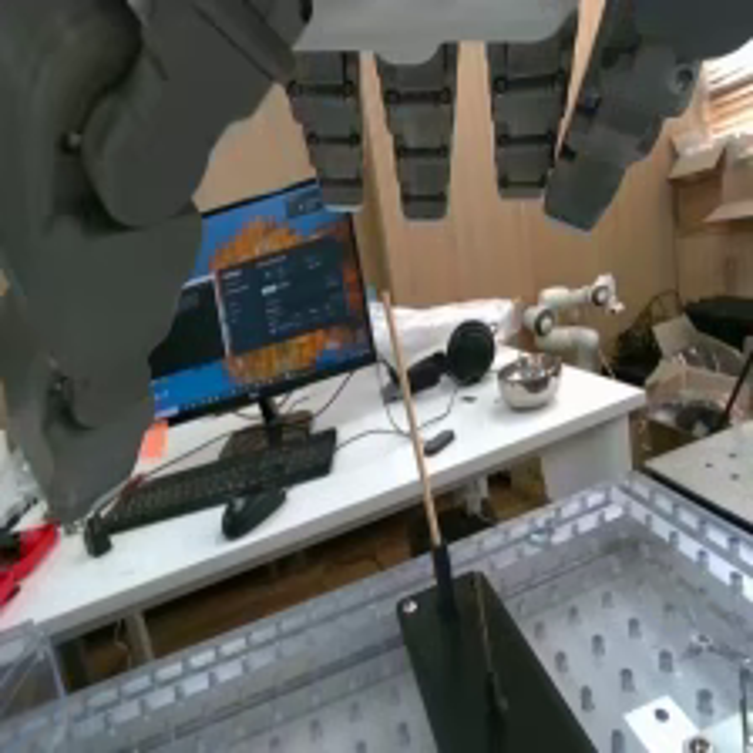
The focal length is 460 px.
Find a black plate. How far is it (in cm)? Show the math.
Position in the image: (495, 674)
Opposite edges: (427, 721), (532, 654)
Size in pixels = sqrt((532 - 427)^2 + (721 - 654)^2) = 125 px
Physical size ≈ 6.9 cm
Depth = focal length * physical size / size in pixels = 460 * 6.9 / 125 = 25.4 cm
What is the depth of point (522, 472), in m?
2.136
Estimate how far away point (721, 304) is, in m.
2.195
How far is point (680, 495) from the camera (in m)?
0.374
